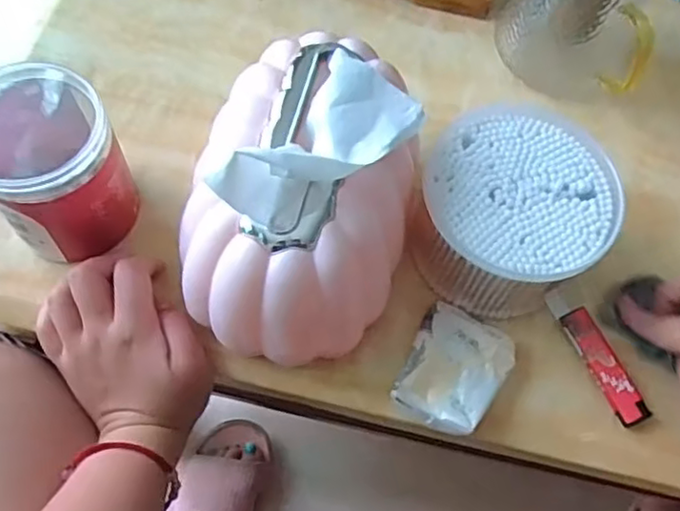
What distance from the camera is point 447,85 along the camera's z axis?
519mm

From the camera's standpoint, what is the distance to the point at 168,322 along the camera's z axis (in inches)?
15.91

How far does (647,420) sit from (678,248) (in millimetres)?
135

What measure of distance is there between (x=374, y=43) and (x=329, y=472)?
53.6 centimetres

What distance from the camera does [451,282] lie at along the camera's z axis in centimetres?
43.8

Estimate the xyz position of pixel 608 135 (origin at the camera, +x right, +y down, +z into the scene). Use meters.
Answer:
(0.209, -0.093, 0.504)

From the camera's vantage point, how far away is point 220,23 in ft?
1.750

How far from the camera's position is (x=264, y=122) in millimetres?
365

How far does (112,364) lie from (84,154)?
127 mm

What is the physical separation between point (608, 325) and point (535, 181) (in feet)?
0.382

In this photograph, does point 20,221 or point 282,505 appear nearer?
point 20,221

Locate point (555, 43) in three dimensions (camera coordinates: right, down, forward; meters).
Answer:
(0.172, -0.169, 0.516)

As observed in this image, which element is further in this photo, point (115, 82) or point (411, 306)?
point (115, 82)

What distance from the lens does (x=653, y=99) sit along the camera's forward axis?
518 mm

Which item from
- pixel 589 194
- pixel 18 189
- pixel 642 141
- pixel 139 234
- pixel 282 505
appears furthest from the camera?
pixel 282 505

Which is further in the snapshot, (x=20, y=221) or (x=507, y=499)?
(x=507, y=499)

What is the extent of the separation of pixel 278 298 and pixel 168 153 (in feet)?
0.639

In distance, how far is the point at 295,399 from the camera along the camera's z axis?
42.4 cm

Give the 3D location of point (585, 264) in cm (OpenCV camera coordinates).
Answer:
(14.4, 0.5, 38.0)

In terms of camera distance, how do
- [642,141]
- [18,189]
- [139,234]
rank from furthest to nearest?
1. [642,141]
2. [139,234]
3. [18,189]

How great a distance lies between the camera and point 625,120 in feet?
1.669

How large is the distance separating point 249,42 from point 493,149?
234 mm

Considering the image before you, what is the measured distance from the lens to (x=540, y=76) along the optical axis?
518mm
